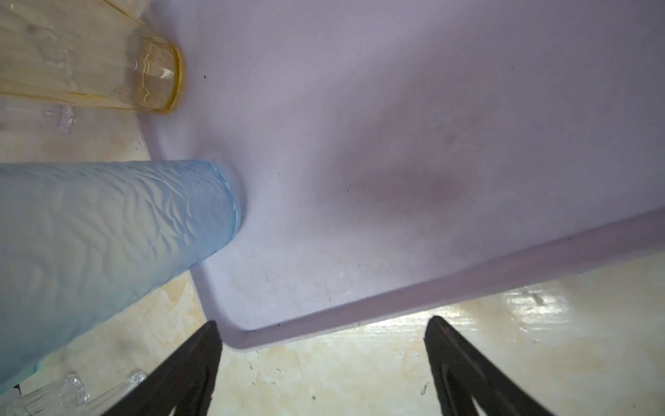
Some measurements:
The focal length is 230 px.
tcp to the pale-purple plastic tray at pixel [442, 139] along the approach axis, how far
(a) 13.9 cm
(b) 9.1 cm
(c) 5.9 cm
(c) 5.9 cm
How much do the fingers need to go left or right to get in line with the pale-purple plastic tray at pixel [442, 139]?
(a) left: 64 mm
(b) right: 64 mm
(b) right: 64 mm
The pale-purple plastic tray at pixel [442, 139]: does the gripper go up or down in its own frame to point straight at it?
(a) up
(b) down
(a) up
